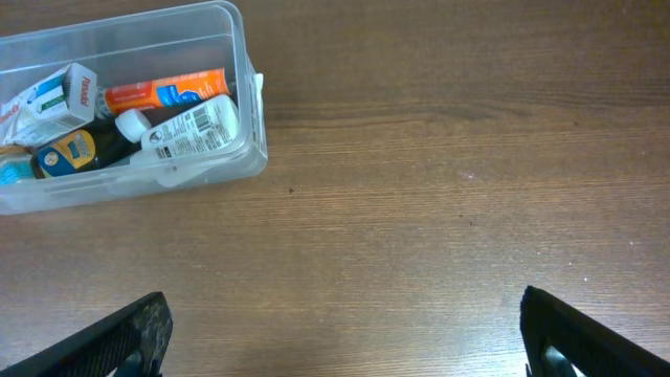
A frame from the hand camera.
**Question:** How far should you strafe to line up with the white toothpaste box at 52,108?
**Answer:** For the white toothpaste box at 52,108: 0.254m to the left.

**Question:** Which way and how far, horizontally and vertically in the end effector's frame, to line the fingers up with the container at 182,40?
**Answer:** In the gripper's own frame, pointing the fingers straight at the container at 182,40 calls for a shift of 0.137m to the left and 0.065m up.

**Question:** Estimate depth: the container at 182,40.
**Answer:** Approximately 0.306m.

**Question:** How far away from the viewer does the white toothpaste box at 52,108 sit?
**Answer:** Maybe 0.304m.

